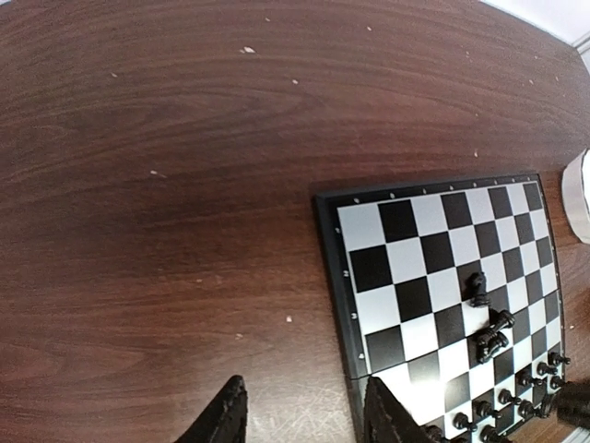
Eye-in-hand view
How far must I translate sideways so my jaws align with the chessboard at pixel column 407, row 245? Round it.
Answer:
0.08 m to the right
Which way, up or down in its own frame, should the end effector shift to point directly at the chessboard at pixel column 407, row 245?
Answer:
down
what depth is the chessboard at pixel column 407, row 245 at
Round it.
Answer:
0.24 m
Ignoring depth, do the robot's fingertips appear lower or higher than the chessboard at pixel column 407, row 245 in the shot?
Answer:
lower
